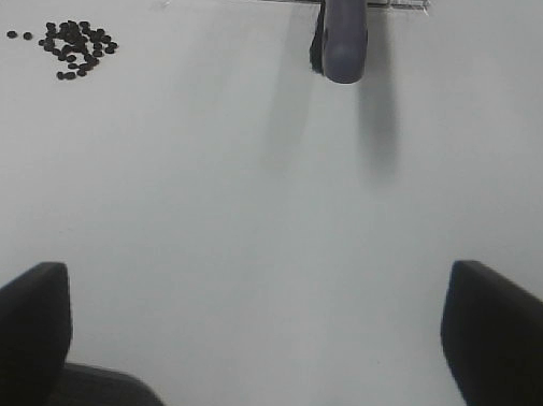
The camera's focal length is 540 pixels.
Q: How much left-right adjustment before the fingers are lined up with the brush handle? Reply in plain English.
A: The left-right offset of the brush handle with respect to the end effector is 58mm right.
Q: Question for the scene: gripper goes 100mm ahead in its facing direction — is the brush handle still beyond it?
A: Yes.
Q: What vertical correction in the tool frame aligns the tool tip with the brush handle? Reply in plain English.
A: In end-effector coordinates, the vertical delta from the gripper's pointing axis to the brush handle is 21mm up.
